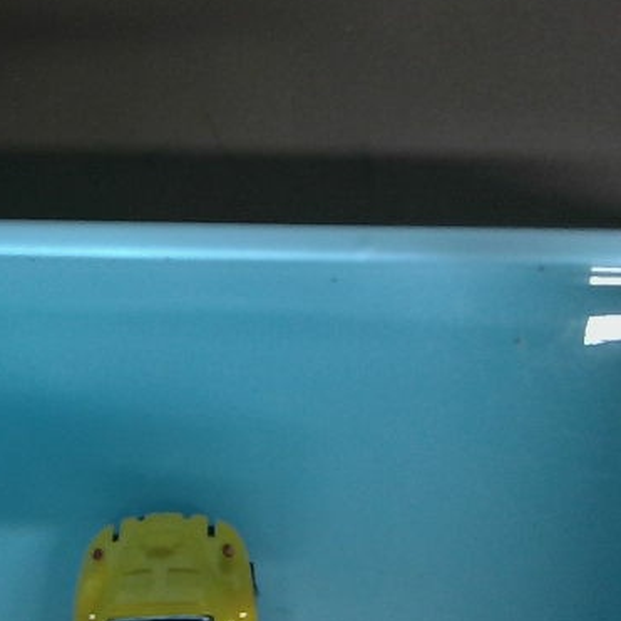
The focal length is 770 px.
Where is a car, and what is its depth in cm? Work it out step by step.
Position in the image: (164, 613)
Endpoints: (76, 598), (255, 598)
Span in the image = 255 - 76 = 179 px
Physical span ≈ 4.4 cm
Depth = focal length · physical span / span in the image = 770 · 4.4 / 179 = 18.9 cm
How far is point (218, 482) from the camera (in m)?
0.216
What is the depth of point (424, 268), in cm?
20.7
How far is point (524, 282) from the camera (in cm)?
20.6
